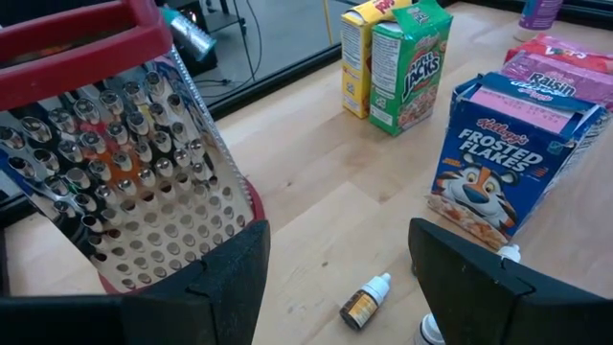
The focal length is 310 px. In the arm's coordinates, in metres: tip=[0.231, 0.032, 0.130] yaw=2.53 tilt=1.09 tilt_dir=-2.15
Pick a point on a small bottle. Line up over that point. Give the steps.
Small bottle: pixel (360, 307)
Going straight down, the gripper lands at: (338, 343)
Gap right in the picture ≈ 0.018 m
Gap up in the picture ≈ 0.018 m
Picture right, in the arm's axes = (cos(yaw), sin(yaw)) = (cos(2.53), sin(2.53)) = (-0.819, 0.574)
Picture up, in the arm's axes = (-sin(yaw), cos(yaw)) = (-0.574, -0.819)
Move = gap right * picture right + gap up * picture up = 0.018 * (-0.819, 0.574) + 0.018 * (-0.574, -0.819) = (-0.025, -0.004) m
New position = tip + move = (0.231, 0.032) + (-0.025, -0.004) = (0.206, 0.028) m
Distance to move = sqrt((-0.025)^2 + (-0.004)^2) = 0.025 m
Already lined up (within 0.02 m)? 0.025 >= 0.02, so no
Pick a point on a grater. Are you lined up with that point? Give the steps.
Grater: pixel (113, 148)
Going straight down, the gripper lands at: (338, 343)
Gap right in the picture ≈ -0.124 m
Gap up in the picture ≈ 0.072 m
Picture right, in the arm's axes = (cos(yaw), sin(yaw)) = (cos(2.53), sin(2.53)) = (-0.819, 0.574)
Picture up, in the arm's axes = (-sin(yaw), cos(yaw)) = (-0.574, -0.819)
Move = gap right * picture right + gap up * picture up = -0.124 * (-0.819, 0.574) + 0.072 * (-0.574, -0.819) = (0.060, -0.130) m
New position = tip + move = (0.231, 0.032) + (0.060, -0.130) = (0.291, -0.098) m
Distance to move = sqrt(0.060^2 + (-0.130)^2) = 0.143 m
Lined up (within 0.02 m)? 0.143 >= 0.02, so no
